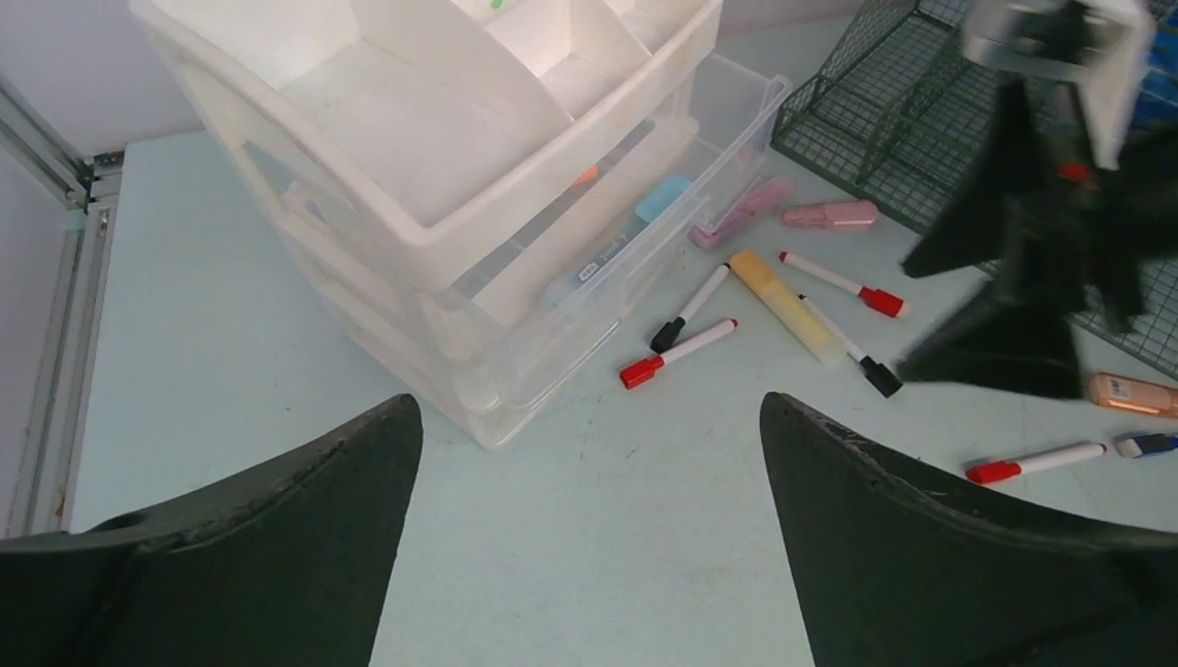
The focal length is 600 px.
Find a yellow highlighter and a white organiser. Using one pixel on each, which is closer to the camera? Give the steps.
Yellow highlighter: pixel (750, 270), depth: about 48.9 cm
White organiser: pixel (410, 117), depth: about 29.8 cm
Compare the depths: 29.8 < 48.9
Closer to the camera: white organiser
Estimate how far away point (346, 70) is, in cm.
31.7
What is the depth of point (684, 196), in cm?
30.1
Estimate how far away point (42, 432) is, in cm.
46.3
